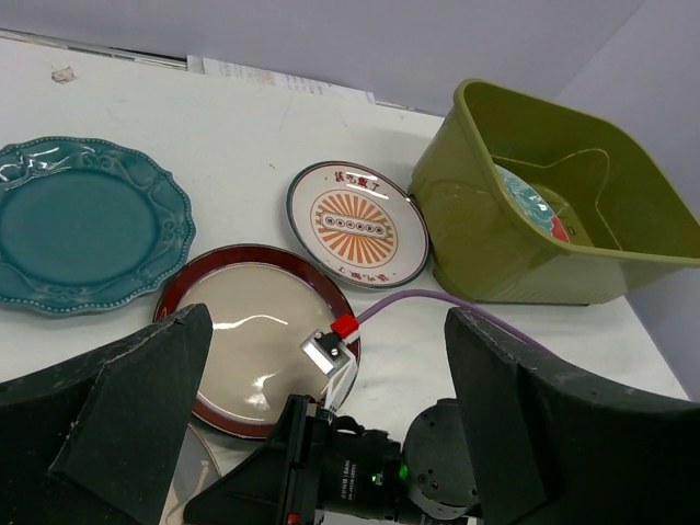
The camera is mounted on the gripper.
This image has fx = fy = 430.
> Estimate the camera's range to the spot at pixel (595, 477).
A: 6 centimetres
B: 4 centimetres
A
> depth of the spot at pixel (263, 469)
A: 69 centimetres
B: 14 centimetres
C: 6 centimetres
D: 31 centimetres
D
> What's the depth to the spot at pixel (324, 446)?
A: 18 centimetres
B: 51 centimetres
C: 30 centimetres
C
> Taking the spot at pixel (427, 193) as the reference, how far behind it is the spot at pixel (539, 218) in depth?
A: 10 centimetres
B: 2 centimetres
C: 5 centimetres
A
